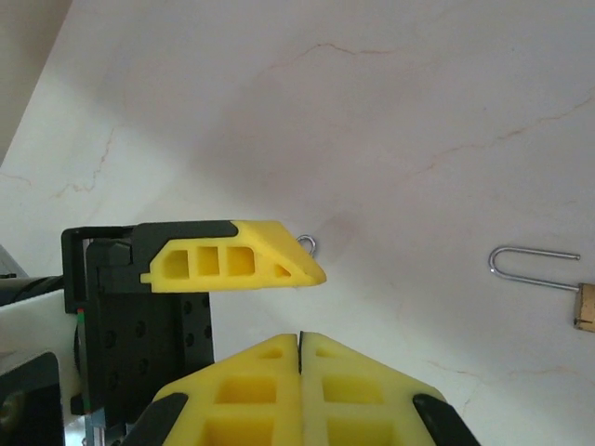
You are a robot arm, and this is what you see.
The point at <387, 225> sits 297 millimetres from the camera.
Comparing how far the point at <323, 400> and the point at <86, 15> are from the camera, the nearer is the point at <323, 400>.
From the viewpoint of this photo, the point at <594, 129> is 246 millimetres away.
